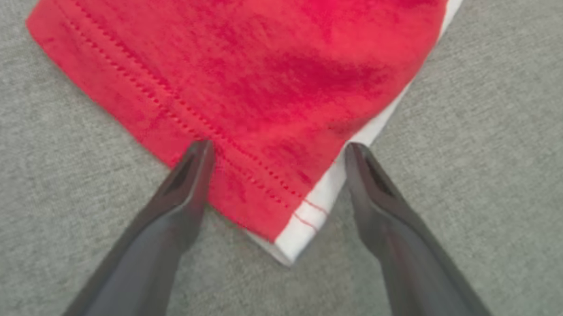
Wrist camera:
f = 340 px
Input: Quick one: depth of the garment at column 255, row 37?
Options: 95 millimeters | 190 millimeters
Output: 95 millimeters
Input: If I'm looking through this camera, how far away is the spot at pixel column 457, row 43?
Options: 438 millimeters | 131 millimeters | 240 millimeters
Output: 131 millimeters
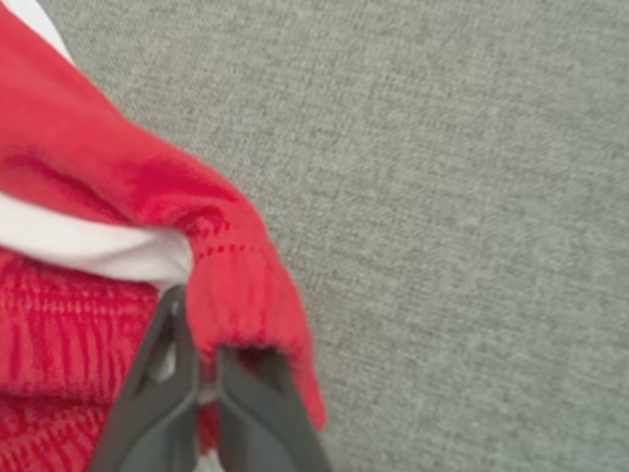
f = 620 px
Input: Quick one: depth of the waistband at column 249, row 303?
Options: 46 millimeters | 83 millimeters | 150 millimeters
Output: 83 millimeters
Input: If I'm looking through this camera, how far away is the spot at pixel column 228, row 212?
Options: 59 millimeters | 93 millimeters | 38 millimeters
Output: 93 millimeters
